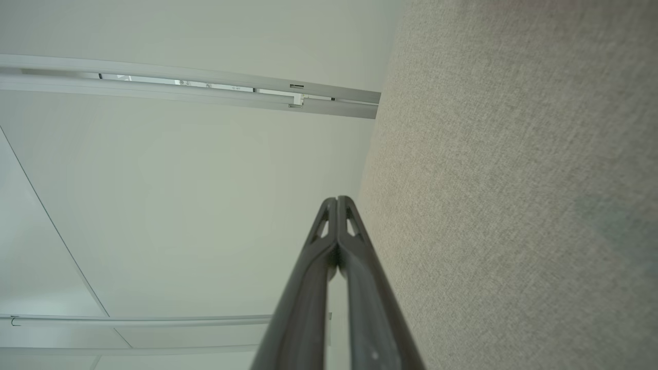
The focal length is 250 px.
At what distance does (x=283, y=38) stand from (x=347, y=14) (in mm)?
157

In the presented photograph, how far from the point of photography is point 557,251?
0.12 metres

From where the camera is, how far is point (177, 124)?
64.4cm

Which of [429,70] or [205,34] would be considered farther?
[205,34]

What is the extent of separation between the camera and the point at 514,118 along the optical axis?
14.6 centimetres

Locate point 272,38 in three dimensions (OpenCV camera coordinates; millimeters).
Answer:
(-129, -335, 582)

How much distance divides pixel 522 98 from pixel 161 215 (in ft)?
2.95

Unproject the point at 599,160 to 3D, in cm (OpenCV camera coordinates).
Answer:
(11.8, -1.0, 10.5)

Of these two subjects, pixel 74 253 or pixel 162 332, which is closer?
pixel 74 253

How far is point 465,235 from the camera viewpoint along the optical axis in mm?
179

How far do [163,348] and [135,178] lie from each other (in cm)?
88.1

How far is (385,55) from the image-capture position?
63.6 cm

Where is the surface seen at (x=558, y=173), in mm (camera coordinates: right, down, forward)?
(114, -5, 122)

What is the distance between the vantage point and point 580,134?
113 mm

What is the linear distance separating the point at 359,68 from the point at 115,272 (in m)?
1.05

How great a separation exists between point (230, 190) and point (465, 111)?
0.70m

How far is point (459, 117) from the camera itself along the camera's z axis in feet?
0.63

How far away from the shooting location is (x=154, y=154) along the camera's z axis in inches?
26.40

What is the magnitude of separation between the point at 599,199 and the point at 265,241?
0.88 meters

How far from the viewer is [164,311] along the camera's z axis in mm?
1017

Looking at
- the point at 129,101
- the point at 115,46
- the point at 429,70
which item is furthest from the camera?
the point at 129,101

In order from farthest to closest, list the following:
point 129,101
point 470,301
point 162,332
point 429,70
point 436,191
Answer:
1. point 162,332
2. point 129,101
3. point 429,70
4. point 436,191
5. point 470,301

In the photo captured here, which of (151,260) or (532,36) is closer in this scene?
(532,36)
